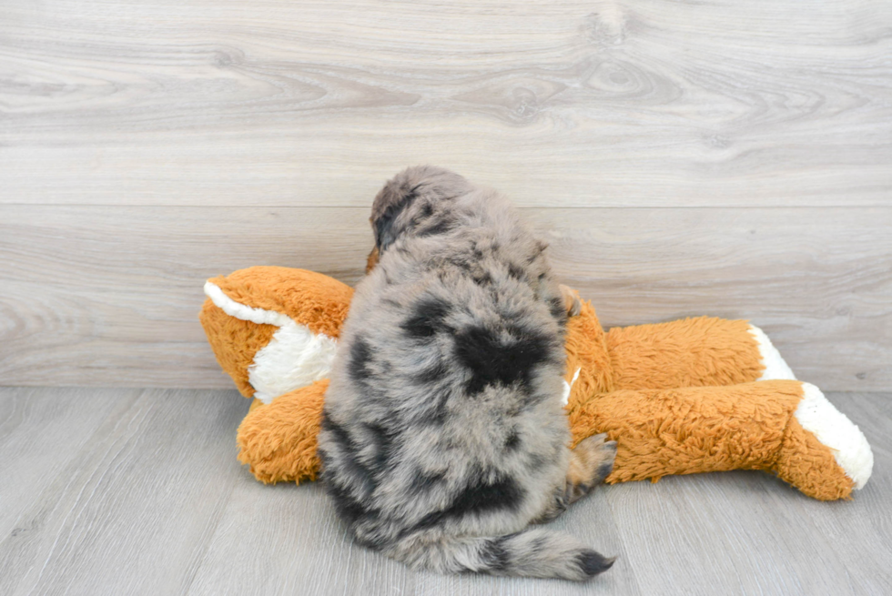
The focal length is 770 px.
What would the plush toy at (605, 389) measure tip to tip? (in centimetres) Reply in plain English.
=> The longest measurement of the plush toy at (605, 389) is around 45.0 cm.
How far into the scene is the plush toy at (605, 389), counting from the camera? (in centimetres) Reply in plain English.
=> The depth of the plush toy at (605, 389) is 56.7 cm.
